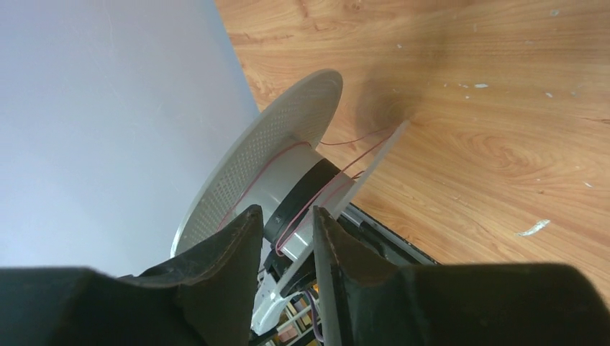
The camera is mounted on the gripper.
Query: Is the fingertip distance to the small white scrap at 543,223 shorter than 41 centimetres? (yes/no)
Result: yes
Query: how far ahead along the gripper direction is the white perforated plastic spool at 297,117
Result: 7.8 centimetres
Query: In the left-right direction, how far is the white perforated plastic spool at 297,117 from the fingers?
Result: right by 0.3 centimetres
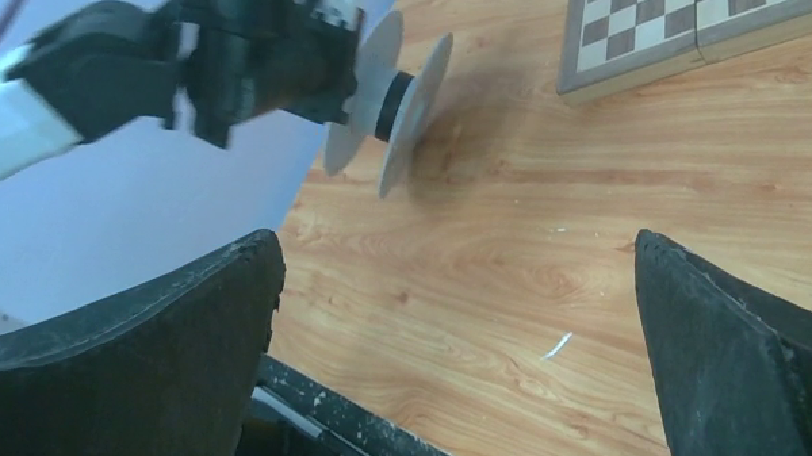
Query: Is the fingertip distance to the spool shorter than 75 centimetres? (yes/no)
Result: yes
